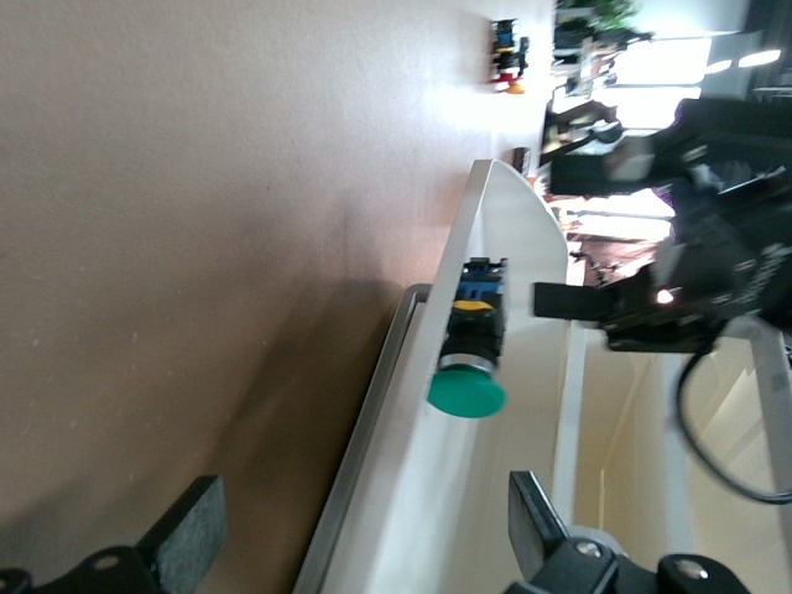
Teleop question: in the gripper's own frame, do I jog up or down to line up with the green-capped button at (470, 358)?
Up.
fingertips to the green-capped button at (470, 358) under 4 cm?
No.
